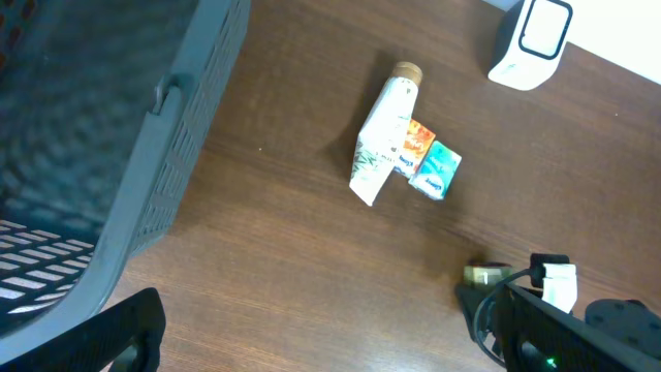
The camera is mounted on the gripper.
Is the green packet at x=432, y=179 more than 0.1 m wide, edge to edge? no
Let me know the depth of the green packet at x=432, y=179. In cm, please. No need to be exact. roughly 49 cm
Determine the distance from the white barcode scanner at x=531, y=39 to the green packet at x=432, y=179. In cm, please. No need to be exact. roughly 27 cm
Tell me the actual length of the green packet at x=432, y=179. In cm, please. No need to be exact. roughly 8 cm
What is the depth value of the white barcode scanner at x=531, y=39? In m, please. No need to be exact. roughly 0.51 m
